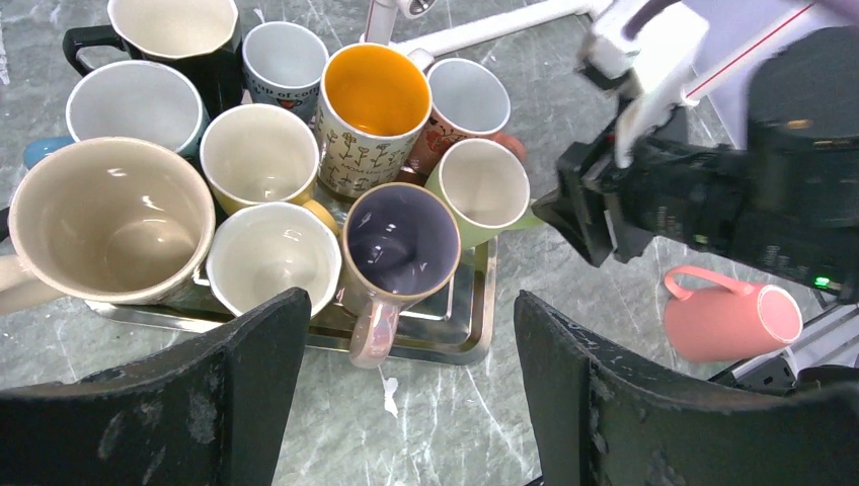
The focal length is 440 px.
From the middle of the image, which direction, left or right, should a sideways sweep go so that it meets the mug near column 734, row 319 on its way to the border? Right.
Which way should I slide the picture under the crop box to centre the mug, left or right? Left.
